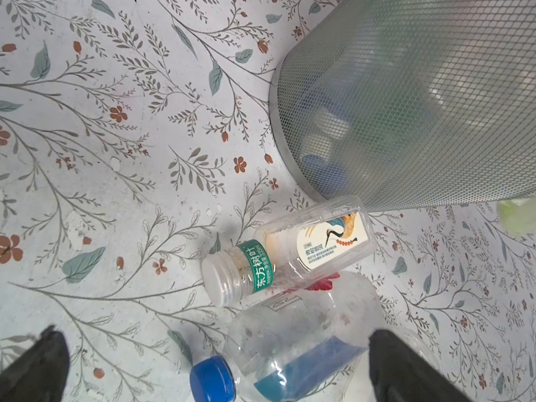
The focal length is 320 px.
Moving your eyes upward from the bottom of the picture, which do you hit first: the white-capped bottle at pixel (311,243) or the blue-capped bottle at pixel (282,369)?
The blue-capped bottle
Suppose the blue-capped bottle at pixel (282,369) stays put and the gripper edges left from the camera's view. Does the gap between them shrink?
No
